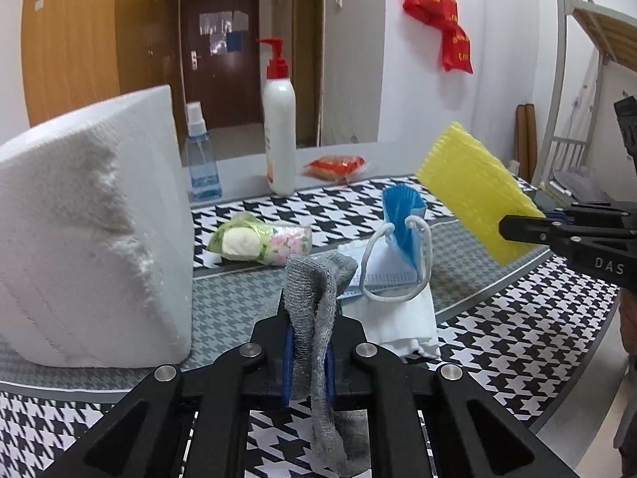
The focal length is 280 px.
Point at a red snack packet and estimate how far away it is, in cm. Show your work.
Pixel: (338, 169)
Opposite edges: (304, 167), (363, 169)
Size in pixels = sqrt((363 - 304)^2 + (169 - 167)^2) = 59 px
Physical size: about 8.8 cm
Distance = focal length * physical size / size in pixels = 280 * 8.8 / 59 = 41.8 cm
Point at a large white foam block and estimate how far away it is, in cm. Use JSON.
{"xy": [70, 232], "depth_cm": 9.0}
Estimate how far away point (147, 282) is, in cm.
12.1
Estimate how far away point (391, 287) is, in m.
0.199
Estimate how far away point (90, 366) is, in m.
0.139
